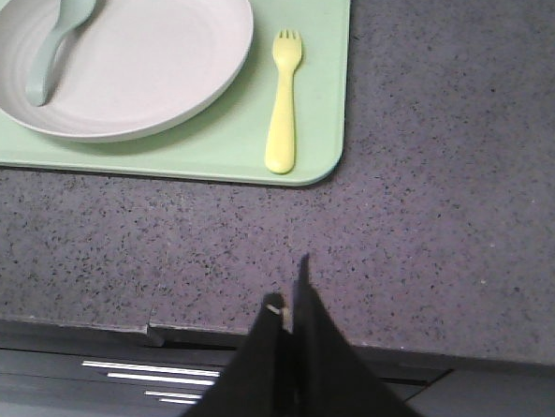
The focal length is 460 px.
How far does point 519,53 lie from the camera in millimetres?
393

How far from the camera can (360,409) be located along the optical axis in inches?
2.64

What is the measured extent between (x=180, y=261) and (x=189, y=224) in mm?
29

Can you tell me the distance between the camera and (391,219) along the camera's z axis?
1.059ft

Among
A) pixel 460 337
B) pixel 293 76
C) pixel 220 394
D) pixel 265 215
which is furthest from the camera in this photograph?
pixel 293 76

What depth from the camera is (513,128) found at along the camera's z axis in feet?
1.16

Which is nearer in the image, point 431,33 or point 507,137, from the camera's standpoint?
point 507,137

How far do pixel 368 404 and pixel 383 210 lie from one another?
0.27m

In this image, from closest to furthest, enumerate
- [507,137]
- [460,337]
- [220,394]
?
1. [220,394]
2. [460,337]
3. [507,137]

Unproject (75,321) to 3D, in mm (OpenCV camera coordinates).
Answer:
(-129, 72, 300)

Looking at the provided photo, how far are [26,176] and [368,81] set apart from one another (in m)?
0.28

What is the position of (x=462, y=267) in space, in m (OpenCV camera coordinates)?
(0.122, 0.039, 0.303)

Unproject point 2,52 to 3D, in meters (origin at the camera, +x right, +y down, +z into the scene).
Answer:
(-0.234, -0.133, 0.396)

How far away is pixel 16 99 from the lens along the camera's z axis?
0.38m

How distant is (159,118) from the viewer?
1.218 ft

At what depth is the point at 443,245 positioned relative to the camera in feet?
1.02

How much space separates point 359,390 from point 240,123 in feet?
1.03

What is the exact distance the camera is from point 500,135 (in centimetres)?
35.2

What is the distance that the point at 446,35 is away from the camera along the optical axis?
40.8cm

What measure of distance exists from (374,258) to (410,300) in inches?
1.38

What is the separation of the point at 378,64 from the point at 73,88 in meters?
0.26

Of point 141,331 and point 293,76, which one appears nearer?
point 141,331

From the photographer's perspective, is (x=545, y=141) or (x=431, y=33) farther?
(x=431, y=33)
